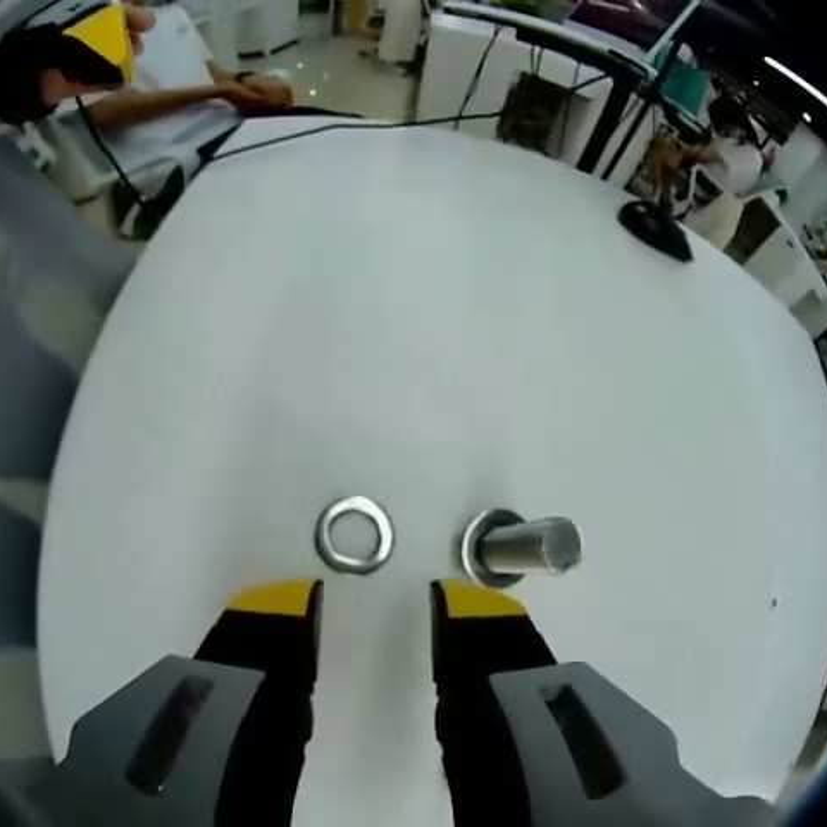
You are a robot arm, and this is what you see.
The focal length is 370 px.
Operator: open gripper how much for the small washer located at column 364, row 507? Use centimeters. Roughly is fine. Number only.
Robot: 3
